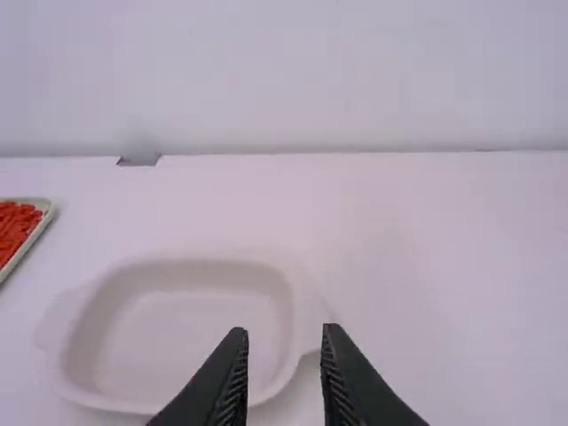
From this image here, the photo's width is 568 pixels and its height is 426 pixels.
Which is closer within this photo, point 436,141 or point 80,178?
point 80,178

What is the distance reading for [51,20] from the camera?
463 mm

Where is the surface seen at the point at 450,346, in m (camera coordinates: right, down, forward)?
(0.146, 0.114, 0.304)

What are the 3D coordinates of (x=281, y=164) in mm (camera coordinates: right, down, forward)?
(-5, -81, 538)

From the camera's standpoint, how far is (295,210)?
45.3 centimetres

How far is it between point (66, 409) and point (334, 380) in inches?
11.55

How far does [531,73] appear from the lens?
0.499m

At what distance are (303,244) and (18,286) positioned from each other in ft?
1.010

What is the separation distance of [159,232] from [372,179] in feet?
0.983

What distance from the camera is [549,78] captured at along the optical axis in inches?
19.81

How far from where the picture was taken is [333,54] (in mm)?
487

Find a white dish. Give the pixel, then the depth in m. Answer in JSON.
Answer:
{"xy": [169, 270], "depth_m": 0.340}

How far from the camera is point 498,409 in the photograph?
0.868 feet

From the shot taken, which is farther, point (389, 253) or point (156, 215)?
point (156, 215)

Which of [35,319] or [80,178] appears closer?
[35,319]

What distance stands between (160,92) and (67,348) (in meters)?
0.383

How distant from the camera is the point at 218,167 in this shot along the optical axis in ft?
1.759

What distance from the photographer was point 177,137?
0.566 m
